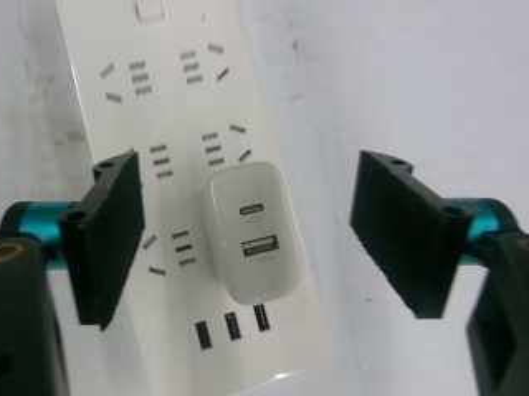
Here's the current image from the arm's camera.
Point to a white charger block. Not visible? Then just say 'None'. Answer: x=255, y=231
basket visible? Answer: No.
